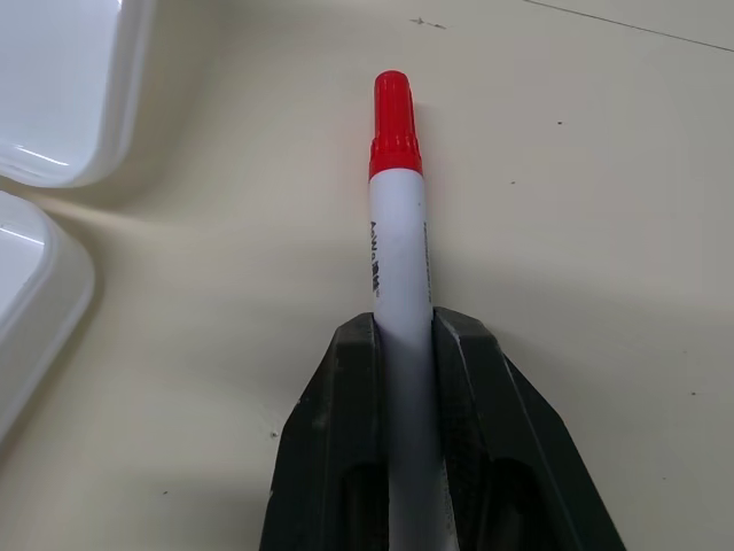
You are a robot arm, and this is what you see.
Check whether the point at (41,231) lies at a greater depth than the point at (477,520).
yes
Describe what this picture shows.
A black gripper holds a white marker with a red cap above a pale, lightly marked surface, with parts of two white containers at the left.
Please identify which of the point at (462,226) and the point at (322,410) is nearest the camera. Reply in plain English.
It looks like the point at (322,410) is nearer.
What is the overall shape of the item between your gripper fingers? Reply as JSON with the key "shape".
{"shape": "cylinder"}
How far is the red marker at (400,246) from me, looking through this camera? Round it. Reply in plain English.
Roughly 4 in from the viewpoint.
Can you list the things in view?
I can see a white marker with a red cap, two black gripper fingers, two white plastic containers and a pale tabletop.
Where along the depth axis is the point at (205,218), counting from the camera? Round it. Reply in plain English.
The camera is 5 in from the point at (205,218).
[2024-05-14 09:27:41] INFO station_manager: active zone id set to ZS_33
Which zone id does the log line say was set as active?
The active zone id was set to ZS_33.
